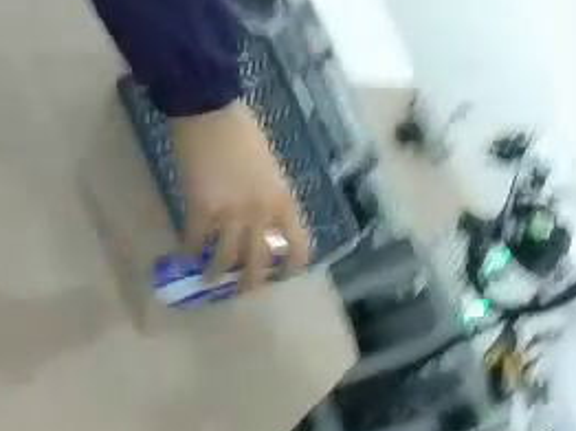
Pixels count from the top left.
[INFO] point <484, 427> depth (from camera): 2.74 m
[INFO] viewer distance to point <427, 196>: 2.83 m
[INFO] depth to point <453, 324>: 2.69 m
[INFO] point <557, 16> z-depth: 3.69 m
[INFO] sensor-to-point <304, 346> distance: 1.08 m
